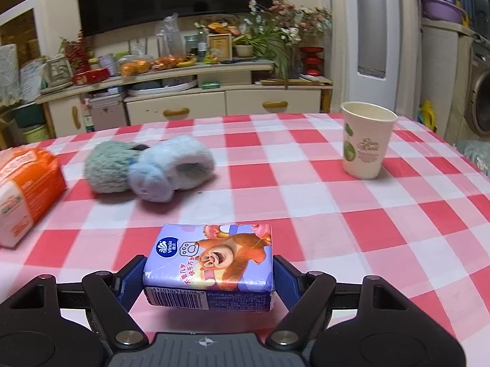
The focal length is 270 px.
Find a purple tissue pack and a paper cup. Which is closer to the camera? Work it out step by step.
Purple tissue pack: at (204, 267), depth ≈ 11.8 cm
Paper cup: at (369, 124), depth ≈ 23.9 cm
Depths: 11.8 < 23.9
Answer: purple tissue pack
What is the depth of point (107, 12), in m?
1.218
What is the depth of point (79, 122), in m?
1.383
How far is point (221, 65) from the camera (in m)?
1.219
